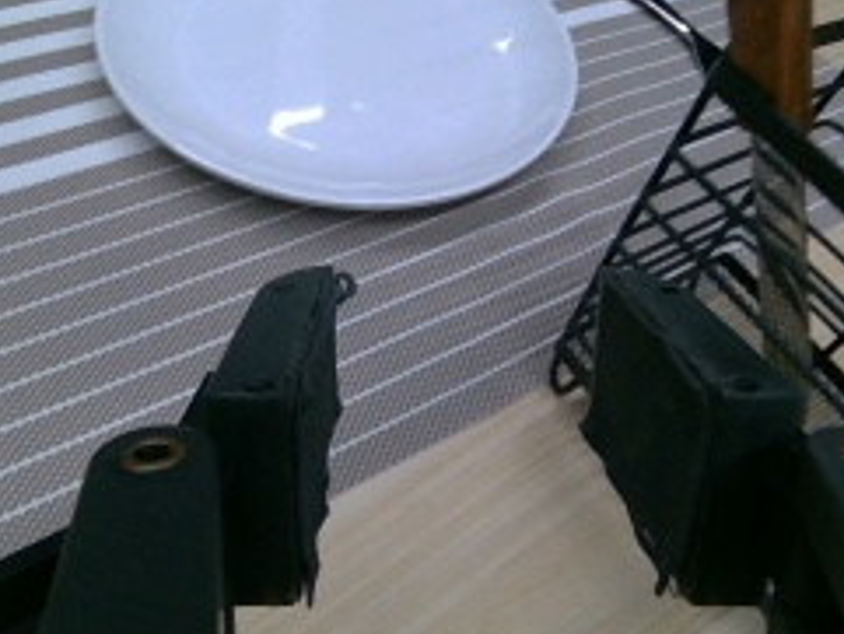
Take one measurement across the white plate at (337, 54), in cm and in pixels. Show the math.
Physical size: about 19.7 cm
Edge pixels: (98, 5), (572, 100)
Apparent size = sqrt((572 - 98)^2 + (100 - 5)^2) = 483 px
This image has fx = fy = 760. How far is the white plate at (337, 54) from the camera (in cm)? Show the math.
Distance = focal length * physical size / apparent size = 760 * 19.7 / 483 = 31.0 cm
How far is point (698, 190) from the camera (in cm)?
32.3
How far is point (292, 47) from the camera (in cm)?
32.8
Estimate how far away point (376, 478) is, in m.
0.229
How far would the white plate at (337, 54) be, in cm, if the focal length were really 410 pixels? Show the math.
Distance = focal length * physical size / apparent size = 410 * 19.7 / 483 = 16.7 cm
